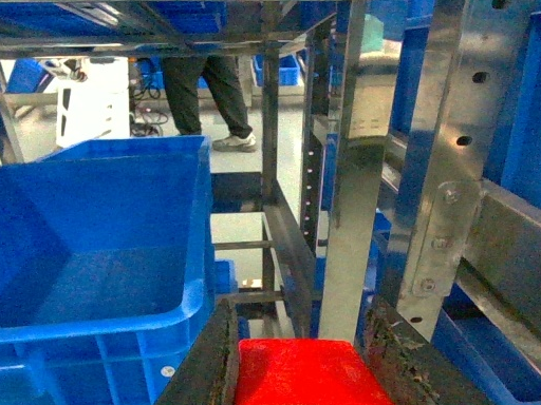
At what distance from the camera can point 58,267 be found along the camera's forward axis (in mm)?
670

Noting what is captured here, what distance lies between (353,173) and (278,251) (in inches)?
20.41

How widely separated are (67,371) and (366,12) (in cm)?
30.2

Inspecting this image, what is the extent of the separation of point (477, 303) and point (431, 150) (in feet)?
0.49

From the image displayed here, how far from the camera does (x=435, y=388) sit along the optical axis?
68mm

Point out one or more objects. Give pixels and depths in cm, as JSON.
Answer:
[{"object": "silver steel shelf", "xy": [463, 153], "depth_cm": 35.6}, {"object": "large dark blue crate", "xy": [72, 269], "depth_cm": 66.3}]

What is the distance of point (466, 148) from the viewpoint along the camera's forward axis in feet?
1.16

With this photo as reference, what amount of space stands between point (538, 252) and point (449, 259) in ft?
0.34

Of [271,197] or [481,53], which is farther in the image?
[271,197]

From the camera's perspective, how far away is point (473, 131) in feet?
1.14

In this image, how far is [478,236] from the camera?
0.38m

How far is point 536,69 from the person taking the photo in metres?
0.34

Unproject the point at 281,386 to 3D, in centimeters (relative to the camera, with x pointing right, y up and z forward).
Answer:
(0.2, -3.6, 8.0)

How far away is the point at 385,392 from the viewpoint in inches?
3.14

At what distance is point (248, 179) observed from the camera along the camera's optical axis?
114.6 centimetres

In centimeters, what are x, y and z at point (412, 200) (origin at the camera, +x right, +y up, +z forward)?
(12.9, 0.1, 39.1)

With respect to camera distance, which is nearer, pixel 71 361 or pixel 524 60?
pixel 71 361

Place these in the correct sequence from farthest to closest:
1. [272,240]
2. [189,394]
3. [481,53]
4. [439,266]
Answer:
[272,240]
[439,266]
[481,53]
[189,394]
